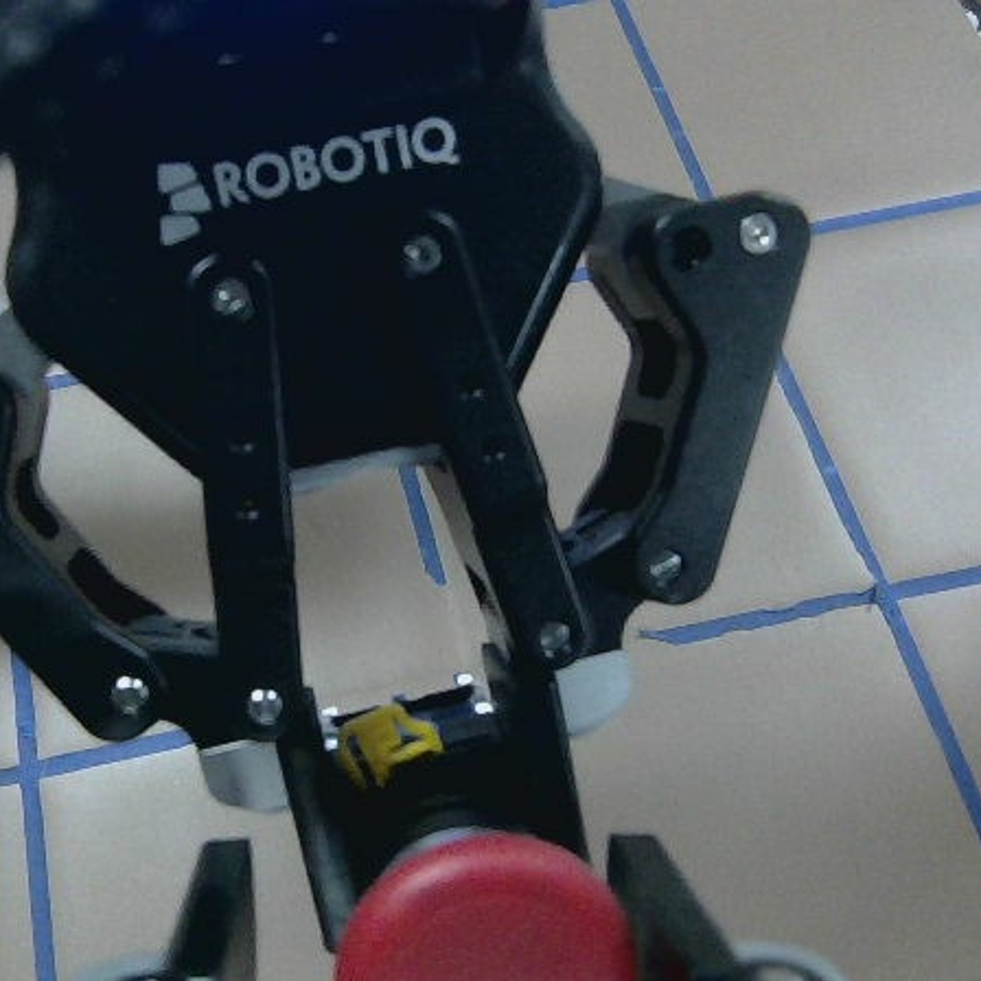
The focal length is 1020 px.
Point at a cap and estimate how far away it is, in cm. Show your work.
Location: (485, 953)
Edges: (342, 940), (631, 940)
Span in pixels = 631 - 342 = 289 px
Physical span ≈ 3.7 cm
Distance = focal length * physical span / span in pixels = 1020 * 3.7 / 289 = 13.1 cm
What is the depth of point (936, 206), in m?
0.666
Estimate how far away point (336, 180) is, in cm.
13.5
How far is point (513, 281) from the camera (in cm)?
14.3
